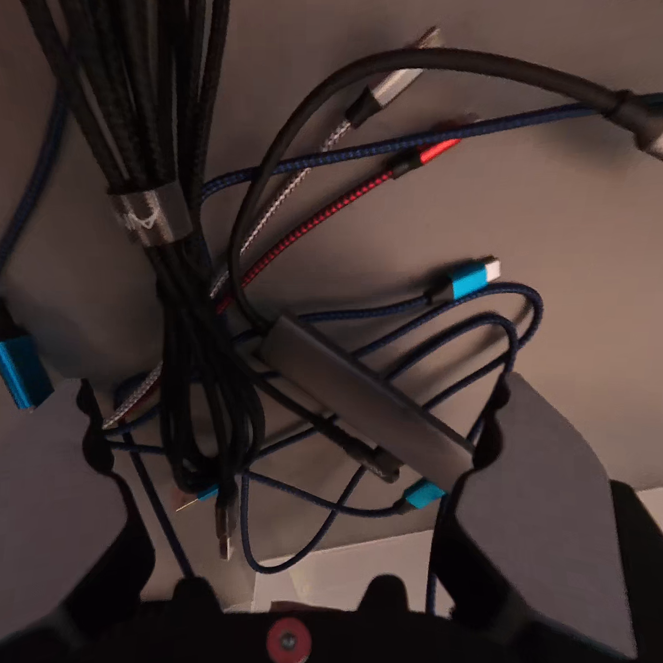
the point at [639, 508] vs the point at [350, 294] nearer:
the point at [639, 508]
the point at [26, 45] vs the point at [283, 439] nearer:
the point at [26, 45]
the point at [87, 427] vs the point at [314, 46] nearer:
the point at [87, 427]
